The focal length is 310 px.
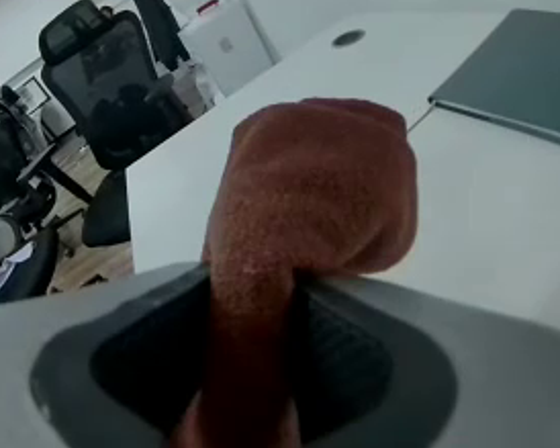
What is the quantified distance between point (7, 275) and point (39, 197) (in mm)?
823

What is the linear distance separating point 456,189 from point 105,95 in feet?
4.467

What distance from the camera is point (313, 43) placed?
1.916 ft

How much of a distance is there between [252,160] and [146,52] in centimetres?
129.7

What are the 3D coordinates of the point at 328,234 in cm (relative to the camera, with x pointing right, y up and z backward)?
(1.6, -0.4, -10.7)

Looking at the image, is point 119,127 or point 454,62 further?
point 119,127

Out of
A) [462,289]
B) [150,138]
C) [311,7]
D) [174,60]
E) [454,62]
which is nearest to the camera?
[462,289]

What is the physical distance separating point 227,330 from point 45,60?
4.897 feet

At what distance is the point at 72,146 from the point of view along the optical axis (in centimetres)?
376.2

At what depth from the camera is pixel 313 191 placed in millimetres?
107

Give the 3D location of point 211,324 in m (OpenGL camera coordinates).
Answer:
(-0.021, -0.033, -0.102)

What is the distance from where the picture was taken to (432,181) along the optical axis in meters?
0.273

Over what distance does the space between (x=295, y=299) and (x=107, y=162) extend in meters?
1.464

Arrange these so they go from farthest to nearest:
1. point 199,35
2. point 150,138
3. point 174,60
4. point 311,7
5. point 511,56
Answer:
point 174,60, point 150,138, point 199,35, point 311,7, point 511,56

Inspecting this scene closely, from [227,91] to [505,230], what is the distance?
4.364ft

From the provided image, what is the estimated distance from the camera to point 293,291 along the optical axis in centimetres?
10.0

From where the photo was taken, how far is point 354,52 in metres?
0.483

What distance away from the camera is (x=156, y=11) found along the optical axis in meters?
1.743

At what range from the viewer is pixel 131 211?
455 mm

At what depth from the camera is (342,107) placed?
0.390ft

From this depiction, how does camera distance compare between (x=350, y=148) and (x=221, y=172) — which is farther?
(x=221, y=172)

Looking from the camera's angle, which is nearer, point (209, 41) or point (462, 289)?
point (462, 289)

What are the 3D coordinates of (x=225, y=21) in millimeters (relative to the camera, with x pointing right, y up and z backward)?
(-225, 867, -1126)
